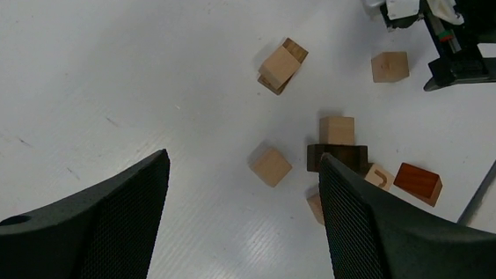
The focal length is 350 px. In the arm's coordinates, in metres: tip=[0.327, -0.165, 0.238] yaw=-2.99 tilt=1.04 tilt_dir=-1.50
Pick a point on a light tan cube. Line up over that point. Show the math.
Light tan cube: at (279, 68)
Going straight down, the gripper lands at: (222, 165)
Offset right in the picture ~ 0.055 m
Offset up in the picture ~ 0.099 m
Picture right, in the arm's axes = (cos(yaw), sin(yaw)) = (cos(-2.99), sin(-2.99)) = (-0.989, -0.151)
Picture up, in the arm's axes = (-sin(yaw), cos(yaw)) = (0.151, -0.989)
Move = offset right * picture right + offset up * picture up = 0.055 * (-0.989, -0.151) + 0.099 * (0.151, -0.989) = (-0.039, -0.106) m
Goal = tip + move = (0.327, -0.165) + (-0.039, -0.106) = (0.288, -0.271) m
Length of the move = sqrt((-0.039)**2 + (-0.106)**2) = 0.113 m
Lined up before moving (within 0.02 m)? 0.113 >= 0.02, so no
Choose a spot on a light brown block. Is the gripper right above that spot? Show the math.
Light brown block: at (271, 167)
Going straight down, the gripper lands at: (222, 165)
Offset right in the picture ~ 0.049 m
Offset up in the picture ~ -0.001 m
Picture right, in the arm's axes = (cos(yaw), sin(yaw)) = (cos(-2.99), sin(-2.99)) = (-0.989, -0.151)
Picture up, in the arm's axes = (-sin(yaw), cos(yaw)) = (0.151, -0.989)
Move = offset right * picture right + offset up * picture up = 0.049 * (-0.989, -0.151) + (-0.001) * (0.151, -0.989) = (-0.049, -0.006) m
Goal = tip + move = (0.327, -0.165) + (-0.049, -0.006) = (0.278, -0.171) m
Length of the move = sqrt((-0.049)**2 + (-0.006)**2) = 0.049 m
Lined up (within 0.02 m)? 0.049 >= 0.02, so no
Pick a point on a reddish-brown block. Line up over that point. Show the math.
Reddish-brown block: at (424, 184)
Going straight down, the gripper lands at: (222, 165)
Offset right in the picture ~ 0.227 m
Offset up in the picture ~ -0.019 m
Picture right, in the arm's axes = (cos(yaw), sin(yaw)) = (cos(-2.99), sin(-2.99)) = (-0.989, -0.151)
Picture up, in the arm's axes = (-sin(yaw), cos(yaw)) = (0.151, -0.989)
Move = offset right * picture right + offset up * picture up = 0.227 * (-0.989, -0.151) + (-0.019) * (0.151, -0.989) = (-0.227, -0.015) m
Goal = tip + move = (0.327, -0.165) + (-0.227, -0.015) = (0.100, -0.180) m
Length of the move = sqrt((-0.227)**2 + (-0.015)**2) = 0.227 m
Lined up before moving (within 0.02 m)? 0.227 >= 0.02, so no
